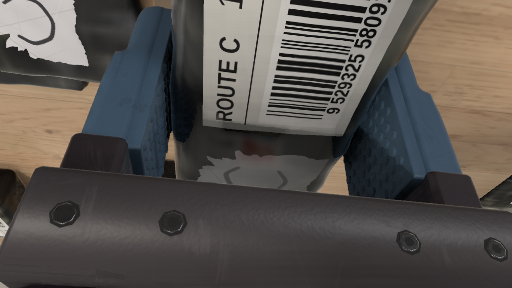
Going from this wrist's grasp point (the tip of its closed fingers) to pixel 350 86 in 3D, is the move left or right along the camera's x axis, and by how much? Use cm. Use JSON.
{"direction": "right", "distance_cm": 2.0}

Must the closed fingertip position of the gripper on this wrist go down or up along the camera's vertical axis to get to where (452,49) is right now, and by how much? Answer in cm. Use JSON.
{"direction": "up", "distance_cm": 4.0}

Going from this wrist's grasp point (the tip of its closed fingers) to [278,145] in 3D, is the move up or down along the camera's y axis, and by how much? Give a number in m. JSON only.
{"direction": "down", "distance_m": 0.027}

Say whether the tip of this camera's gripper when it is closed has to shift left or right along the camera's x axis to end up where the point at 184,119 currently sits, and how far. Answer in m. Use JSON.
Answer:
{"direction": "left", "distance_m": 0.025}

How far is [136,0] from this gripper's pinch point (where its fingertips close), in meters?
0.064

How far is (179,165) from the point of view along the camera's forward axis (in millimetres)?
132

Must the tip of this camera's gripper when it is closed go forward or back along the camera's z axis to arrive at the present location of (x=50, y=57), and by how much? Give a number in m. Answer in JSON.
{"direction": "forward", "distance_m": 0.036}

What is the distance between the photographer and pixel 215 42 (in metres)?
0.084

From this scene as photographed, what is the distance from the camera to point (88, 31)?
0.154 m

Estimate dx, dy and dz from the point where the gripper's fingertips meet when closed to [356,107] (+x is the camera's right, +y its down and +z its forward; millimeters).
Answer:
(23, 16, -28)

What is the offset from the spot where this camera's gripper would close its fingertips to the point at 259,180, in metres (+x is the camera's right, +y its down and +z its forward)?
(-0.003, 0.039, 0.002)

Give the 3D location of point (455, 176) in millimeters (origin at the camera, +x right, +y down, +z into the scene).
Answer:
(47, 8, 86)

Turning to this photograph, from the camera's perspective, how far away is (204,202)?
0.066 metres

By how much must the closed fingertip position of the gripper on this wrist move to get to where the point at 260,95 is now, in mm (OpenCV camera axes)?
(-3, 14, -33)

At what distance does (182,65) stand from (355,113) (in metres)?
0.049

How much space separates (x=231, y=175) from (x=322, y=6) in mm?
70

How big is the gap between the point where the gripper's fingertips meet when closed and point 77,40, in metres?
0.088

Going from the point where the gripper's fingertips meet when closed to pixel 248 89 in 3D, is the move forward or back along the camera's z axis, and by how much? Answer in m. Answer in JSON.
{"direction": "back", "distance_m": 0.034}

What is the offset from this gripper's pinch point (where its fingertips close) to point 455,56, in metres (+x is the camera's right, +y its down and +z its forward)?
(0.139, -0.036, 0.133)
